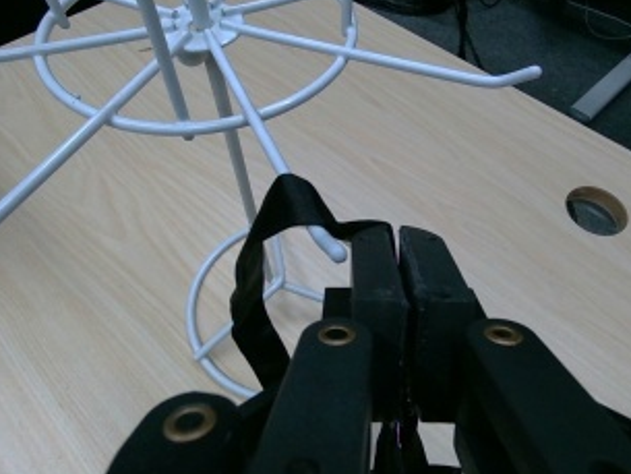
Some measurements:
### Between point (274, 286) and point (582, 228), which is at greater depth? Format: JSON
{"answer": "point (582, 228)"}

### Point (369, 210) is how far from the camera, in metres? Format: JSON
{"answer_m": 0.357}

### Which is more close to camera, point (377, 307) or point (507, 239)? Format: JSON
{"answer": "point (377, 307)"}

### I'm wondering how far point (377, 307) is from point (178, 261). Answer in metres. Format: JSON
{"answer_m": 0.283}

### From where this photo was taken, how far away is point (178, 261), in metres? Format: JSON
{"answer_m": 0.339}

### Estimate depth: point (216, 294). Answer in metres. Format: JSON
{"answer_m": 0.323}

